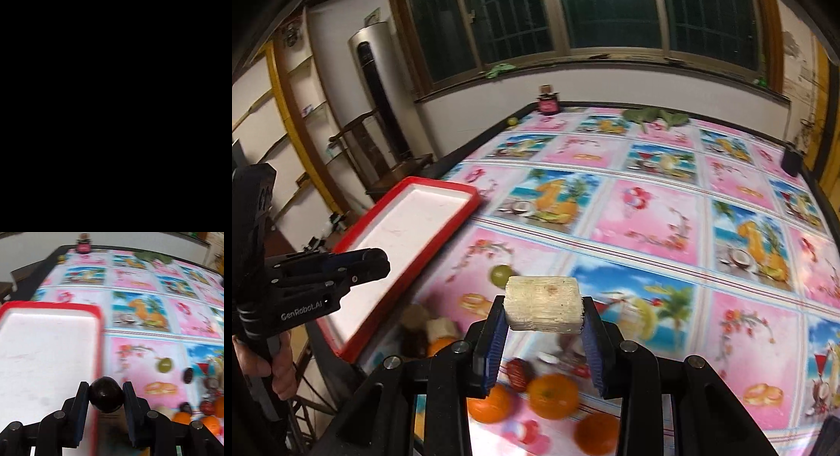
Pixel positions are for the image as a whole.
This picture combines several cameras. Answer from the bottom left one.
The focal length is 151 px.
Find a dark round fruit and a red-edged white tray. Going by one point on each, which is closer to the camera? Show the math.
Dark round fruit: at (106, 395), depth: about 10.5 cm
Red-edged white tray: at (27, 363), depth: about 21.2 cm
Comparison: 10.5 < 21.2
Closer to the camera: dark round fruit
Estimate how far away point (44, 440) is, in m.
0.055
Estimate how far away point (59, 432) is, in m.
0.066
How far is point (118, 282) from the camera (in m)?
0.388
